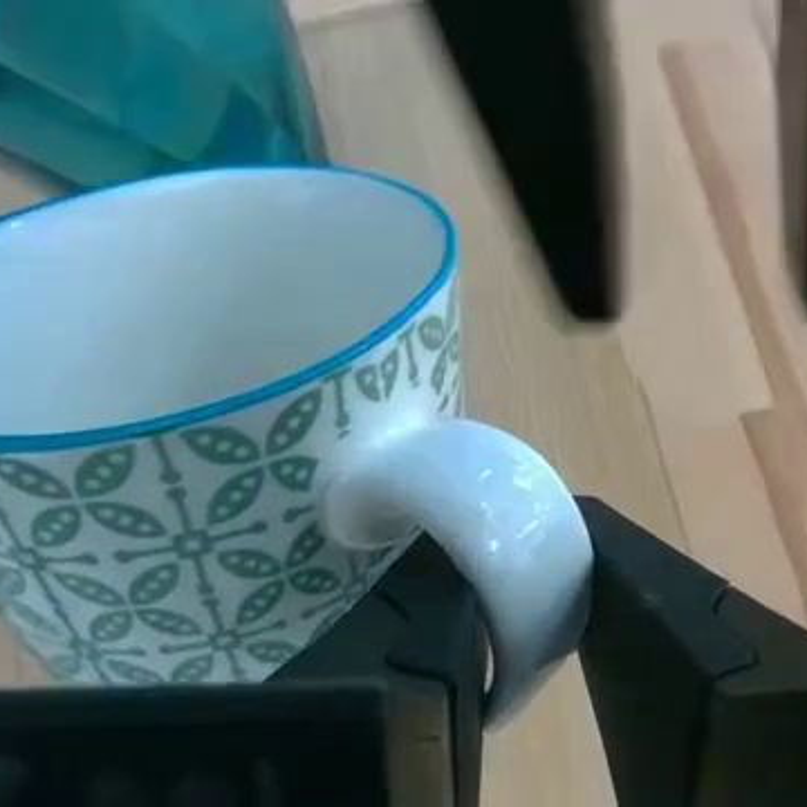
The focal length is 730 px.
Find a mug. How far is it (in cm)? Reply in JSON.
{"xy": [122, 301], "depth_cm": 13.4}
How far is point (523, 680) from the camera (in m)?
0.09
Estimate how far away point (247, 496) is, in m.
0.09
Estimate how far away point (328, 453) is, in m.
0.09
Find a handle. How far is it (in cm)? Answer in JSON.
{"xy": [449, 478], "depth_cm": 8.6}
